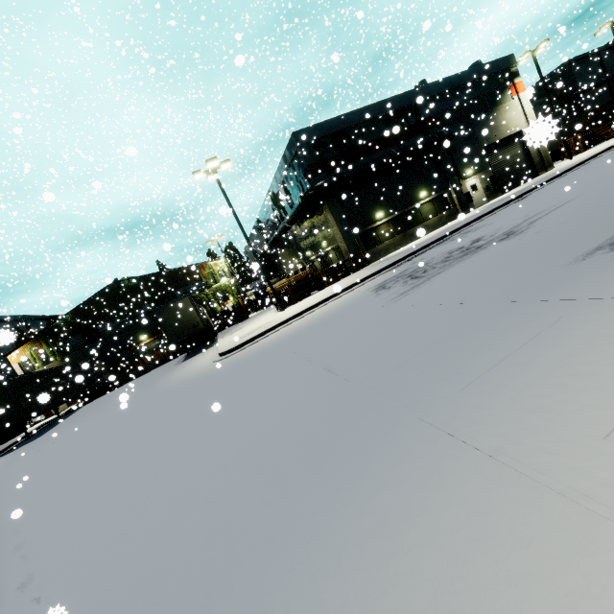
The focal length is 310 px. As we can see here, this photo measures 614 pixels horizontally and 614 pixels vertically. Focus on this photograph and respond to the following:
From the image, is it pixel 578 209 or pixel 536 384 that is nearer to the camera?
pixel 536 384

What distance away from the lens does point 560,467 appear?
218cm

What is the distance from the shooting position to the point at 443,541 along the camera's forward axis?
2084 mm

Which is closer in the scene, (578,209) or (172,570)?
(172,570)

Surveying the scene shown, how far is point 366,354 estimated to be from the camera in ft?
20.2

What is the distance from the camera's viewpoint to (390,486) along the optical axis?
273cm

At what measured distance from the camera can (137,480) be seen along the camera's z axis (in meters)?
5.56

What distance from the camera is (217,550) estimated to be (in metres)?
2.99

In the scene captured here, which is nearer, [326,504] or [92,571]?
[326,504]

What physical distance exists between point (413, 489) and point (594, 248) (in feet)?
20.2

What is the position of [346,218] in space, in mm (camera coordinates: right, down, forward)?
(3017, -6725, 23266)

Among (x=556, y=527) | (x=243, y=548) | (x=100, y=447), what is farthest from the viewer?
(x=100, y=447)

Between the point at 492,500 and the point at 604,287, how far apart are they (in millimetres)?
3860

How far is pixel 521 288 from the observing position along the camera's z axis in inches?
223

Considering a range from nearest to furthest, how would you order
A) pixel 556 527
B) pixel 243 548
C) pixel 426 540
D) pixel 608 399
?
pixel 556 527 < pixel 426 540 < pixel 608 399 < pixel 243 548

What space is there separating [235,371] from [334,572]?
8652 mm

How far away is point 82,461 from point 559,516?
1080 cm

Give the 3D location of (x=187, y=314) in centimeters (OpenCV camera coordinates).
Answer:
(-854, 51, 2195)

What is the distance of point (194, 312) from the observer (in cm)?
2208

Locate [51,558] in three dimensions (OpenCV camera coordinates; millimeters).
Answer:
(-3614, 3560, 4340)

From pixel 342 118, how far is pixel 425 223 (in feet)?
34.0

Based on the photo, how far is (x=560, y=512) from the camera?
1931 millimetres

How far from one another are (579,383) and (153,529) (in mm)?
5037
